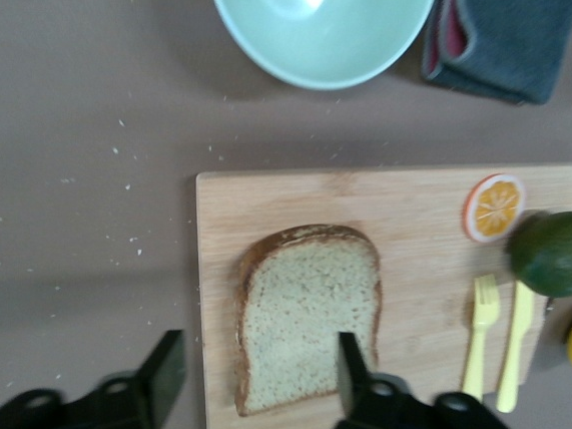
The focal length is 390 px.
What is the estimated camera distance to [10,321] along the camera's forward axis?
9.84 inches

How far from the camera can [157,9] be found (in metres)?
0.215

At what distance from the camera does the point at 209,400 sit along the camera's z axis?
0.301 meters

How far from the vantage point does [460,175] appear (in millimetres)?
292

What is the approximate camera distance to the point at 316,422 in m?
0.340

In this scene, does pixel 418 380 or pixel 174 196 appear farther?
pixel 418 380

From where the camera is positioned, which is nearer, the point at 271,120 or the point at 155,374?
the point at 155,374

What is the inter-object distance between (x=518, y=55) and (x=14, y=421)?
0.321 metres

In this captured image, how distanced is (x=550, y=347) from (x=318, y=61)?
1.344 ft

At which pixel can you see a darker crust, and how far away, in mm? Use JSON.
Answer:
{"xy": [245, 308], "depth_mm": 262}

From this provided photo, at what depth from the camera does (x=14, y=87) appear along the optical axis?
0.686 feet

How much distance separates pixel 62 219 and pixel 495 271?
338 mm

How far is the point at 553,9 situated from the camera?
10.44 inches

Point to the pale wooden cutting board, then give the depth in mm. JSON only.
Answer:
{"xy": [407, 207], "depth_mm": 289}

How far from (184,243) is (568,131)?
330mm

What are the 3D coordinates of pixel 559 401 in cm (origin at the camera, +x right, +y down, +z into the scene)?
(32.6, 22.3, 45.8)

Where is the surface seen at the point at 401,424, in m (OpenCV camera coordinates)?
(0.030, 0.055, 0.102)

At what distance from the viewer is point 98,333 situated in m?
0.269

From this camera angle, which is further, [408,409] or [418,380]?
[418,380]
